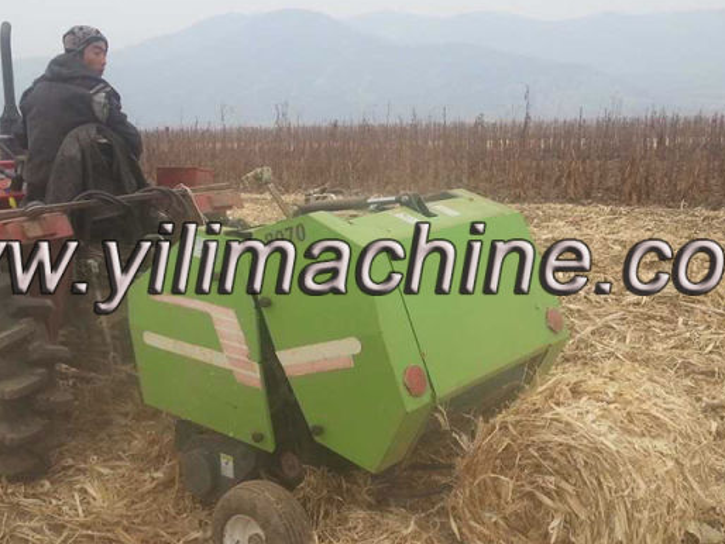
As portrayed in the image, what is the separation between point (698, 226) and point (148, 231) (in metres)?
5.86

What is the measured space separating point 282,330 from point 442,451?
1.01 meters

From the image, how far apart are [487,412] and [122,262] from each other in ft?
6.23

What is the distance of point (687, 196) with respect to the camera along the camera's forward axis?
12.2 metres

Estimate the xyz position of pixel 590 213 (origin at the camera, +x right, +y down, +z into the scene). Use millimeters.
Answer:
(2523, -645, 9318)

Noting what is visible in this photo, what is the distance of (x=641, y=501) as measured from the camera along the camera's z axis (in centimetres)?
275

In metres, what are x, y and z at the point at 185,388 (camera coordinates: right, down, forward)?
(-0.77, 0.51, 3.54)

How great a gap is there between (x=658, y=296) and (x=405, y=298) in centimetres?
391

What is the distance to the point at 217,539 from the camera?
10.6ft

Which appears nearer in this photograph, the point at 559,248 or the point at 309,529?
the point at 309,529

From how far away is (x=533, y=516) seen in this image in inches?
113

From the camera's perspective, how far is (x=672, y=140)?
13.8 meters

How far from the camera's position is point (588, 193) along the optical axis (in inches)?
525

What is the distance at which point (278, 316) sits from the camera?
3.15 m

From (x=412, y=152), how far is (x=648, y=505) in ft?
42.9

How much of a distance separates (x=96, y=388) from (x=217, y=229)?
5.25 ft

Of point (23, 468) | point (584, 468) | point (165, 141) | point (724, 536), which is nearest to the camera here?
point (584, 468)

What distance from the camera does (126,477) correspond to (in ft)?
13.1

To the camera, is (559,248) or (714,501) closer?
(714,501)

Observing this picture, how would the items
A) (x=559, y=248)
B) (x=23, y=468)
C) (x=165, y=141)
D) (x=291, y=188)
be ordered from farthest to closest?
(x=165, y=141) > (x=291, y=188) > (x=559, y=248) > (x=23, y=468)

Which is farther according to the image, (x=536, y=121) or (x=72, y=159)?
(x=536, y=121)

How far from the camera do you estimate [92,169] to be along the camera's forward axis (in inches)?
163

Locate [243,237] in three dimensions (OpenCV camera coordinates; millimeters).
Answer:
(-478, -138, 3296)
